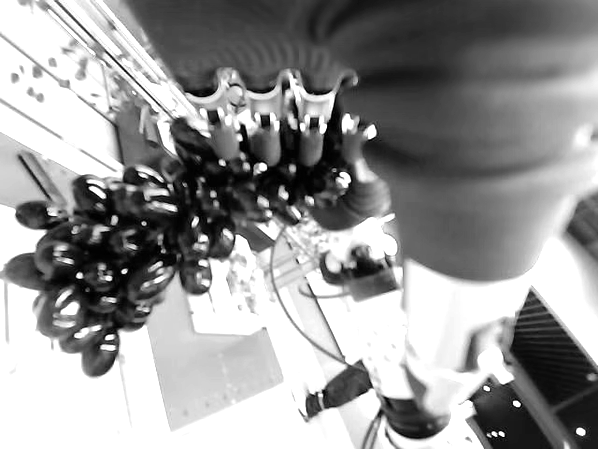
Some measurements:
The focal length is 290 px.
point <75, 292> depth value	14 centimeters
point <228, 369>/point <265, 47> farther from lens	point <228, 369>
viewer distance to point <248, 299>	95 centimeters
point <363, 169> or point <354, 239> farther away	point <354, 239>
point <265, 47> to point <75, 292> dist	14 centimeters
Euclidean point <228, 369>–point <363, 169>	73 centimeters
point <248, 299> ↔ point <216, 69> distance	91 centimeters
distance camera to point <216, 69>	9 centimeters
